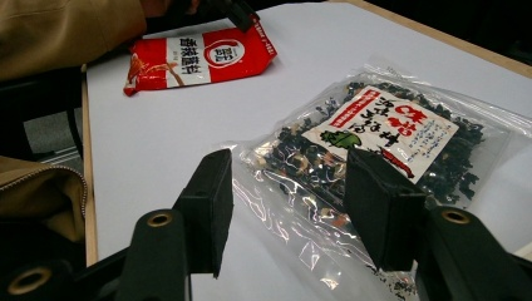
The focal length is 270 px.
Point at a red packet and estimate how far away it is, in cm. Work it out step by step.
Position in the image: (201, 57)
Edges: (129, 69), (272, 45)
Apparent span = √((272 − 129)² + (69 − 45)²) = 145 px
Real span ≈ 20.4 cm
Distance = focal length × real span ÷ apparent span = 270 × 20.4 ÷ 145 = 38.0 cm
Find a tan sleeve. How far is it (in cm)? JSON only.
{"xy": [62, 24], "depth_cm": 37.1}
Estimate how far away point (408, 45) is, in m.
0.414
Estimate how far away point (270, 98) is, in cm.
33.6
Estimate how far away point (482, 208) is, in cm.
21.6
